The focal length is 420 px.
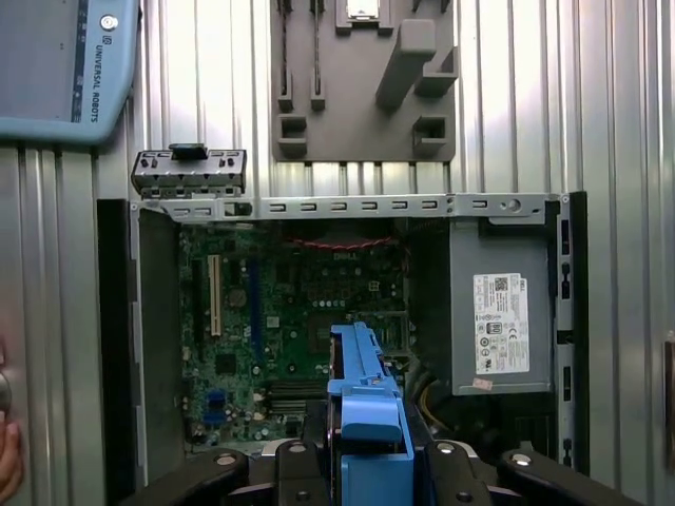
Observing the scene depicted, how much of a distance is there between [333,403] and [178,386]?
1.162ft

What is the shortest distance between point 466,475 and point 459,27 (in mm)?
508

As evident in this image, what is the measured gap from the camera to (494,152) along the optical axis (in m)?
0.48

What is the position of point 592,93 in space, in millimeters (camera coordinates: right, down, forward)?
(299, -195, 485)

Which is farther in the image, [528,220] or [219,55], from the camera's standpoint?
[219,55]

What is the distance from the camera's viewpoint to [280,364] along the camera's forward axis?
456mm

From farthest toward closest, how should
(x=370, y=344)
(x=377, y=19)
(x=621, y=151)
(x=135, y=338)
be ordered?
(x=621, y=151) > (x=377, y=19) > (x=135, y=338) > (x=370, y=344)

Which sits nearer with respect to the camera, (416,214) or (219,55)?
(416,214)

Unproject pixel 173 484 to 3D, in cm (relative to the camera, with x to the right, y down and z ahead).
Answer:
(-3.7, 5.0, 9.2)

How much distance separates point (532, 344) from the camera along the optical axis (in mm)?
324

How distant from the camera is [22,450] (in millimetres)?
463

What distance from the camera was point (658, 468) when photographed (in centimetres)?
49.2

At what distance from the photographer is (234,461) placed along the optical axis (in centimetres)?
10.1

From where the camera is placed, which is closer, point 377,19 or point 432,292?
point 432,292

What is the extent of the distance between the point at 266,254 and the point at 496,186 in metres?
0.27

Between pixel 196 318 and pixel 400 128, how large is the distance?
0.31 m

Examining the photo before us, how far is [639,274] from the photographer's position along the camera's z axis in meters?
0.49

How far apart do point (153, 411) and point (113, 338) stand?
0.07 metres

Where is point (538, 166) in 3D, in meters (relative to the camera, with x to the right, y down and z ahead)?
(0.234, -0.108, 0.482)

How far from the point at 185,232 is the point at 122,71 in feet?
0.58

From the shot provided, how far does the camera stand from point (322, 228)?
327 millimetres

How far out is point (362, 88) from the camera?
0.47 metres

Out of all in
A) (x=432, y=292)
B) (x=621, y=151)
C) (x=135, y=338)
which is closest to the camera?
(x=135, y=338)
